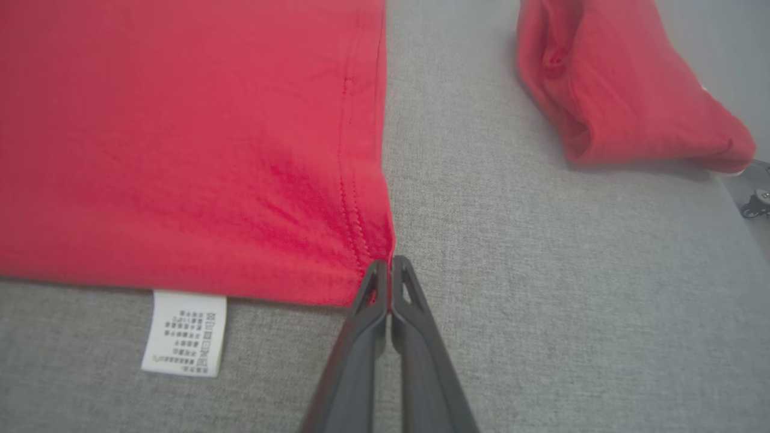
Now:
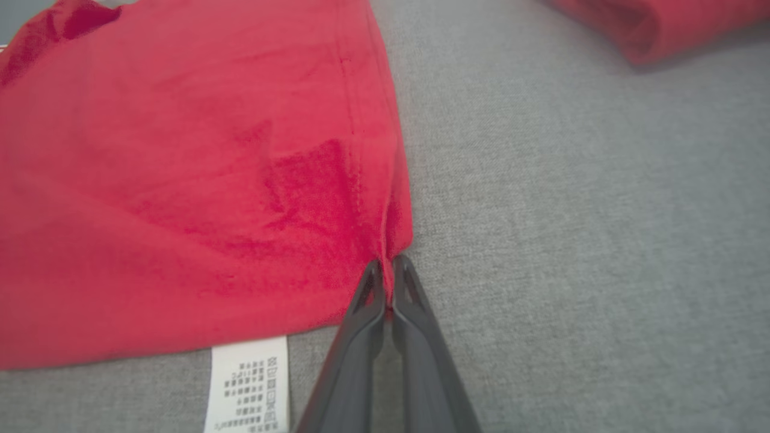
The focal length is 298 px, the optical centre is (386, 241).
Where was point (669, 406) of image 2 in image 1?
[512, 415]
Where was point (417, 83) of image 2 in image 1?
[405, 119]
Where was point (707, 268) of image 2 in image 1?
[568, 325]
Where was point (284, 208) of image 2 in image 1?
[258, 188]
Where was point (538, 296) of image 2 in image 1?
[445, 314]
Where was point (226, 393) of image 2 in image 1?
[166, 332]
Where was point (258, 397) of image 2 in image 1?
[194, 343]
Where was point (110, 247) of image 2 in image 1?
[86, 173]
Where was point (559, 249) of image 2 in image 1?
[470, 283]
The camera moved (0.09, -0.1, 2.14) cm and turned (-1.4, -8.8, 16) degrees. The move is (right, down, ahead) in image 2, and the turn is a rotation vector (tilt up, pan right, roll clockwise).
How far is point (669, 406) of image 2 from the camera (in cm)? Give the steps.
In image 1: (512, 415)
Lens distortion: too large to triangulate
Estimated depth ≈ 7.2 cm
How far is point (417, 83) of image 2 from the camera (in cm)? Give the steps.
In image 1: (405, 119)
Lens distortion: small
With the camera's turn undone = (405, 119) rotated by (1.4, 8.8, -16) degrees = (415, 102)
Shift in y = 102 - 83 = 19 px
Pixels from centre = 102 - 241 = -139 px
Depth = (focal length × move down - pixels from centre × move ahead) / shift = (298 × (-0.1) - (-139) × 2.14) / 19 = (-29.8 - (-297.46)) / 19 = 267.66 / 19 = 14.1 cm
